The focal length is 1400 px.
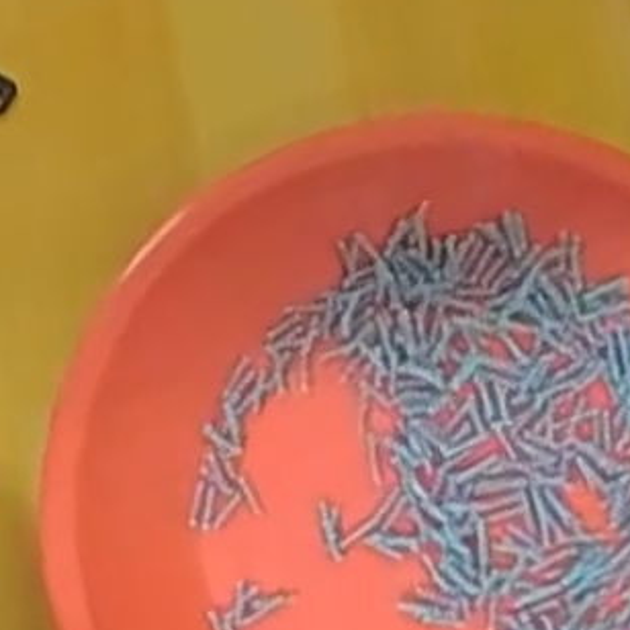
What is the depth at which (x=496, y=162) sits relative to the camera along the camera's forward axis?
1.181 ft

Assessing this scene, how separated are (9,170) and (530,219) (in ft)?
0.472

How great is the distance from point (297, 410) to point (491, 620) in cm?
7.1

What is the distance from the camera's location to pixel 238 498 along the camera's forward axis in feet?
1.172

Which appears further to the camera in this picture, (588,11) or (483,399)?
(588,11)

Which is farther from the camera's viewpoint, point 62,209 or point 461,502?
point 62,209

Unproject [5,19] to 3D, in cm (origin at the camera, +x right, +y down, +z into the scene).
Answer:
(-8.6, -8.2, 38.6)

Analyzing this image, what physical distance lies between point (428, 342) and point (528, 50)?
9.6 centimetres

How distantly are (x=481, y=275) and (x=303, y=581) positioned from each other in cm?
9.2

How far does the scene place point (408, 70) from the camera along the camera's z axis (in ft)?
1.331

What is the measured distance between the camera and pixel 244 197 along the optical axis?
1.164 feet

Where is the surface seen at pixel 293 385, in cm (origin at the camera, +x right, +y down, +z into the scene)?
(-0.6, 1.8, 36.5)

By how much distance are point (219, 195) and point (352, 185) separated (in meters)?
0.034

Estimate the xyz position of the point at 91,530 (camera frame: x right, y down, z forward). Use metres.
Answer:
(-0.054, 0.052, 0.335)

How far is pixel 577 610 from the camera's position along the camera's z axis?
351 millimetres

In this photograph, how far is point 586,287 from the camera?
1.211 ft

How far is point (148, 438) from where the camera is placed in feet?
1.157

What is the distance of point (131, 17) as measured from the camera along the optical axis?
1.295 feet

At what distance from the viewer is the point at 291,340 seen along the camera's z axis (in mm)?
369

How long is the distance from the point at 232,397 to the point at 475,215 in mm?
79

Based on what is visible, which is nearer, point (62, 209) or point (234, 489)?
point (234, 489)
